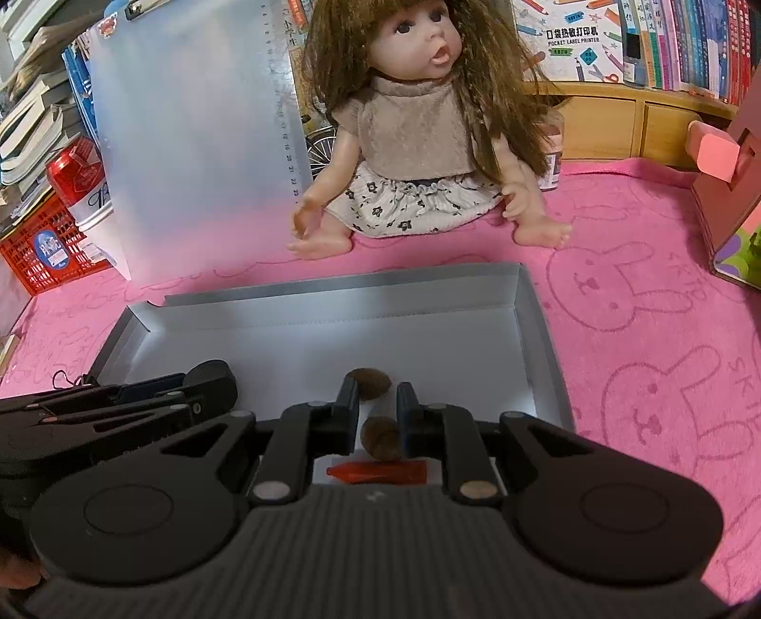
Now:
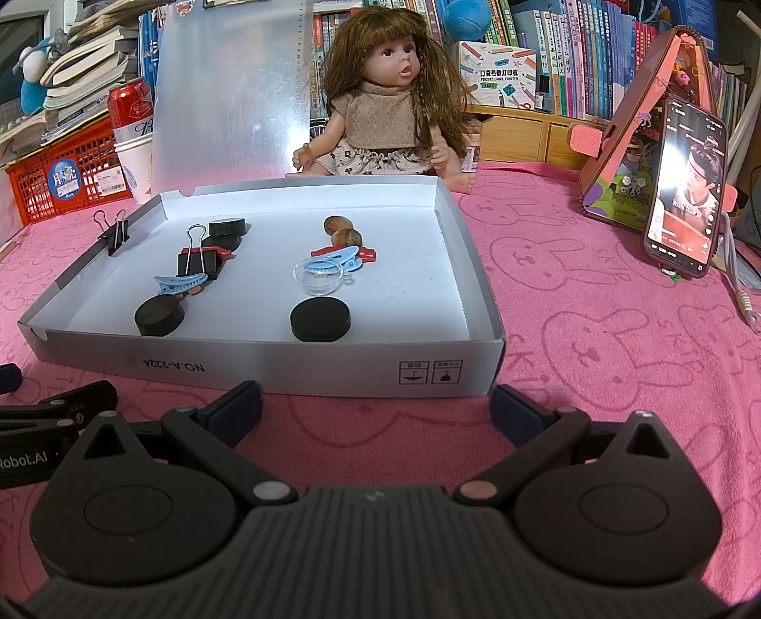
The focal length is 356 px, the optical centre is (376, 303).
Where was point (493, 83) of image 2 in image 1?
[567, 48]
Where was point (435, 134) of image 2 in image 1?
[501, 150]
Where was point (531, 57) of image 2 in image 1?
[613, 8]
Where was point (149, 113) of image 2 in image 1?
[100, 177]
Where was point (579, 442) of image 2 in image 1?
on the gripper
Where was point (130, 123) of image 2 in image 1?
[81, 198]
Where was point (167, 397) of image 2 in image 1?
out of view
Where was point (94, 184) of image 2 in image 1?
[81, 253]
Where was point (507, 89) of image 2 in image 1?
[586, 56]
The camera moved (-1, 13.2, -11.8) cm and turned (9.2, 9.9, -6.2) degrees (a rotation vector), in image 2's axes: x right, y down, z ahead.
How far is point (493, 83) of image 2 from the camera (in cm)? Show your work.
In image 1: (567, 48)
Lens distortion: too large to triangulate
Depth ≈ 41.1 cm
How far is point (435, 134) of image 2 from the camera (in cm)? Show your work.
In image 1: (501, 150)
Lens distortion: too large to triangulate
Depth ≈ 37.1 cm
